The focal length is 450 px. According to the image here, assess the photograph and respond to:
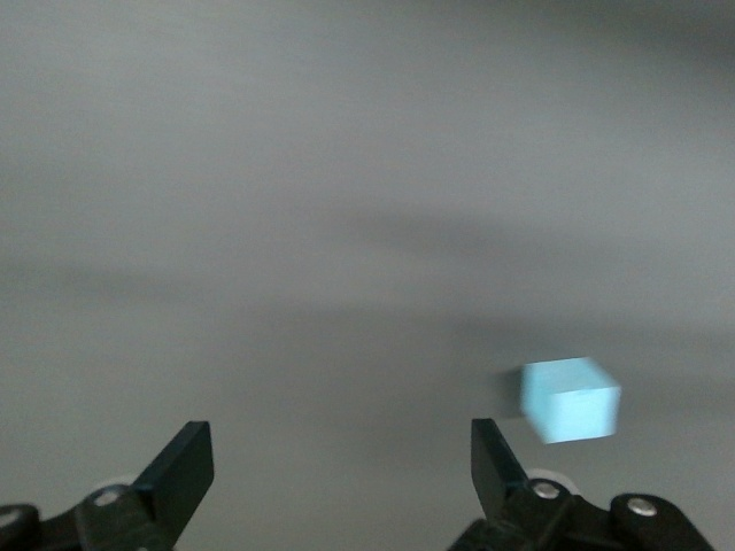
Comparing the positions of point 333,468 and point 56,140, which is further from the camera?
point 333,468

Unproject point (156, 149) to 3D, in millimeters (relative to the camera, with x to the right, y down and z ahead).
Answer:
(-179, -109, 370)

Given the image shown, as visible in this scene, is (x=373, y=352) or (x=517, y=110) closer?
(x=517, y=110)

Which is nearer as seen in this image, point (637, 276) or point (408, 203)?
point (408, 203)

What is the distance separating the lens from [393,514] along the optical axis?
53.0 centimetres

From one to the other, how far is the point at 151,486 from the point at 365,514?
473mm

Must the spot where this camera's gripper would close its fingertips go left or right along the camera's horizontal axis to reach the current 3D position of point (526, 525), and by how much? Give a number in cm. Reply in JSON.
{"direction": "right", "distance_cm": 4.3}

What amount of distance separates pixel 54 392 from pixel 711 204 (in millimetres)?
672

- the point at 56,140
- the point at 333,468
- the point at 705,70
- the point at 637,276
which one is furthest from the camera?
the point at 333,468

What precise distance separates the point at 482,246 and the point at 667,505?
341 mm

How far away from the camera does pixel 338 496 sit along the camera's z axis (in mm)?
513

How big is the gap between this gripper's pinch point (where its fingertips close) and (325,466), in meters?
0.366

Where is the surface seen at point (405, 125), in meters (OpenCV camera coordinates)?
(0.030, -0.133, 0.382)

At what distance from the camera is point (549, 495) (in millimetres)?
103

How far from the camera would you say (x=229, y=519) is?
0.510 meters

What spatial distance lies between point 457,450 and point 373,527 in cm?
14.4

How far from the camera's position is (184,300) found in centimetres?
41.7

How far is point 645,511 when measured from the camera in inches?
3.73

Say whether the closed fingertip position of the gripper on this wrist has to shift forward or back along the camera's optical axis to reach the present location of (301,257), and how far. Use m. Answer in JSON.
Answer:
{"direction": "forward", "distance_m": 0.249}

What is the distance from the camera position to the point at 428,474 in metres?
0.515

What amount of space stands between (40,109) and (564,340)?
1.717ft

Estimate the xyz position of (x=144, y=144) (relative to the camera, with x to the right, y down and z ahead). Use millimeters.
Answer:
(-189, -114, 368)

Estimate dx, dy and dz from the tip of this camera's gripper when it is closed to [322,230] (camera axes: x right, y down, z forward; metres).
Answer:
(-0.034, -0.108, 0.242)

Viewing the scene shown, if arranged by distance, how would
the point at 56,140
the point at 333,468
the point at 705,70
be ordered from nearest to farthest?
the point at 56,140 → the point at 705,70 → the point at 333,468

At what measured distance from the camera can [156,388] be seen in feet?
1.461

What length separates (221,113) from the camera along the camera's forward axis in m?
0.365

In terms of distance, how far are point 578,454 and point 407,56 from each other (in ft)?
1.561
